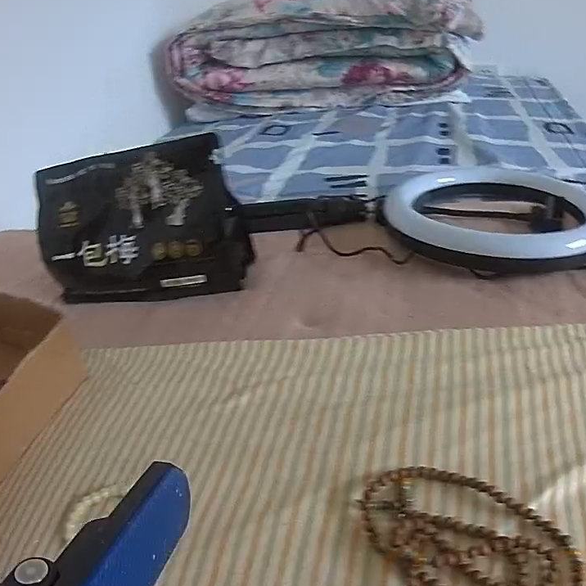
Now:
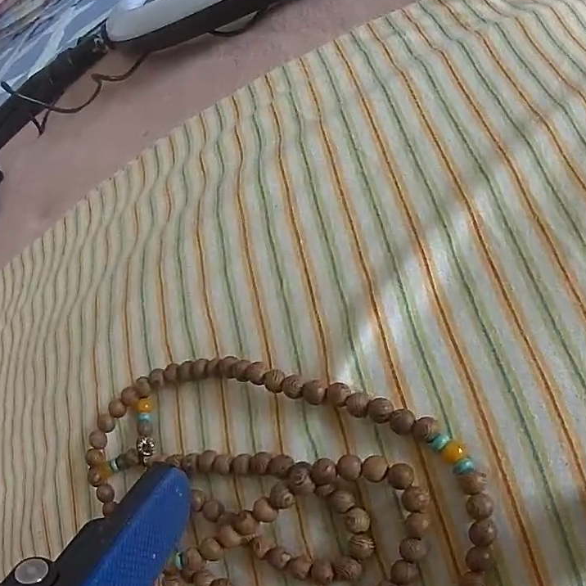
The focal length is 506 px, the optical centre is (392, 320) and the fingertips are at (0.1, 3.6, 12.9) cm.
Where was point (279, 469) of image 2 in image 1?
[486, 536]
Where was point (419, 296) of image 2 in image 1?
[573, 486]
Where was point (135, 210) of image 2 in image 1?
[410, 367]
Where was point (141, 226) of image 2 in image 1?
[416, 380]
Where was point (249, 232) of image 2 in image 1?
[493, 419]
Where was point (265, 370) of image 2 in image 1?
[495, 490]
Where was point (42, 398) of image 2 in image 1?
[311, 444]
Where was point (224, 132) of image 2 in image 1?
[480, 353]
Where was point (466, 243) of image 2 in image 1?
out of view
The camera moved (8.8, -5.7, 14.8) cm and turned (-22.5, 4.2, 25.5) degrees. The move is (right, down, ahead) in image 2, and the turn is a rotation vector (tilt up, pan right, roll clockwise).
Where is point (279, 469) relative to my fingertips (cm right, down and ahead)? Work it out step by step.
Match in image 1: (486, 536)
Lens distortion: too large to triangulate
Depth ≈ 13.2 cm
Right of the camera ≈ -3.1 cm
Down from the camera ≈ 4.1 cm
From the fingertips = (right, down, depth) − fingertips = (-3.1, 4.1, 13.2) − (0.1, 3.6, 12.9) = (-3.2, 0.5, 0.3) cm
Between the fingers? maybe
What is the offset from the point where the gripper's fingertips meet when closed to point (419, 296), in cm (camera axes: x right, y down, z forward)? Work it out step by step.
Match in image 1: (573, 486)
Lens distortion: too large to triangulate
Depth ≈ 14.6 cm
Right of the camera = (x − centre x) × depth ÷ focal length = (419 − 392) × 14.6 ÷ 506 = 0.8 cm
Down from the camera = (y − centre y) × depth ÷ focal length = (296 − 320) × 14.6 ÷ 506 = -0.7 cm
From the fingertips = (right, down, depth) − fingertips = (0.8, -0.7, 14.6) − (0.1, 3.6, 12.9) = (0.7, -4.3, 1.7) cm
Between the fingers? no
